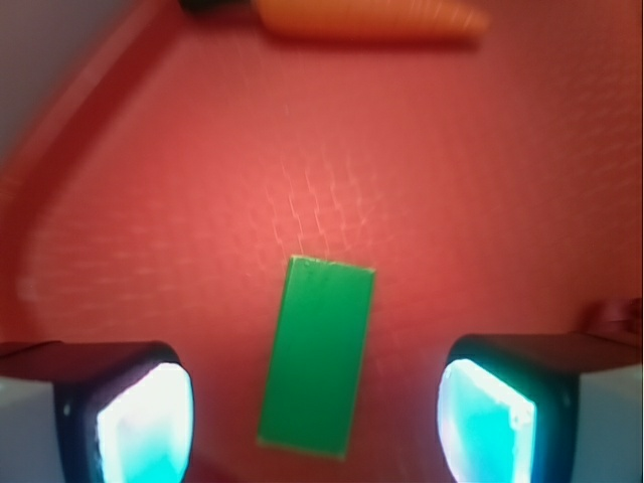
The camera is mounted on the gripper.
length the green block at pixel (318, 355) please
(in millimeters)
In the real world, the longest dimension of the green block at pixel (318, 355) is about 64 mm.
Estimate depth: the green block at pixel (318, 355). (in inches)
In this image, the depth of the green block at pixel (318, 355) is roughly 4.4 in.
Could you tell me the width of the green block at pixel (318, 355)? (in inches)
A gripper closing on the green block at pixel (318, 355) needs an opening of about 1.2 in.
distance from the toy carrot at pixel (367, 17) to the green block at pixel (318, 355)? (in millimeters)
Going straight from the toy carrot at pixel (367, 17) to the green block at pixel (318, 355) covers 135 mm.
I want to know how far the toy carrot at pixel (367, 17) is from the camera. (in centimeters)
From where the picture was taken, the toy carrot at pixel (367, 17) is about 13.2 cm away.
